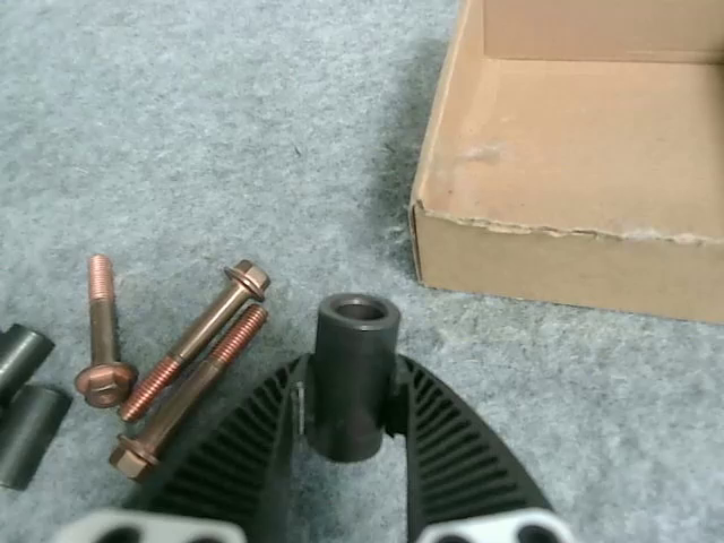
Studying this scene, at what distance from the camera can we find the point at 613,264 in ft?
0.536

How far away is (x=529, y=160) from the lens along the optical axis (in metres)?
0.235

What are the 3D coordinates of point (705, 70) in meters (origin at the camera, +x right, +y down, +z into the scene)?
(0.165, -0.100, 0.254)

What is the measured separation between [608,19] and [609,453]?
0.665ft

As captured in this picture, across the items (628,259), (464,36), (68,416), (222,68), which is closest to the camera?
(628,259)

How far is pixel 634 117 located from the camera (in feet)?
0.793

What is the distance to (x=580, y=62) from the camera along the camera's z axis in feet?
0.880

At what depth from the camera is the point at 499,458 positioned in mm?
90

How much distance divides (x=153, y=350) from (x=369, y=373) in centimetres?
12.3

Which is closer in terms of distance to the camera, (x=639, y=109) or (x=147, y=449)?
(x=147, y=449)

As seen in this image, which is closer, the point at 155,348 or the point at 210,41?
the point at 155,348

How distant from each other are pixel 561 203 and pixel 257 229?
0.443ft

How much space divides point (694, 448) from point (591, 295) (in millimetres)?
57

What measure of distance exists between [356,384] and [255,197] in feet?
0.497

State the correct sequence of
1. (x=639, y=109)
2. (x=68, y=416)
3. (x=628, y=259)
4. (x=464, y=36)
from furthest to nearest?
1. (x=639, y=109)
2. (x=464, y=36)
3. (x=68, y=416)
4. (x=628, y=259)

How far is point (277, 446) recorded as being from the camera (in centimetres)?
9.3

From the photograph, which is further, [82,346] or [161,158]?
[161,158]

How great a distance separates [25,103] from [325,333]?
0.312 metres

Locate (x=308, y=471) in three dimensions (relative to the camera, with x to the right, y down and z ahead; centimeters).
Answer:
(-2.2, 6.6, 17.0)

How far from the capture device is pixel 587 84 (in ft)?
0.848

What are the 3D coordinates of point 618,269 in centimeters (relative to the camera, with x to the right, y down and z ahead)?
(7.9, -0.1, 16.5)

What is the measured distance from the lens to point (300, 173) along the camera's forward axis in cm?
25.0

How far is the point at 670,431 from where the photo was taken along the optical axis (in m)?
0.163
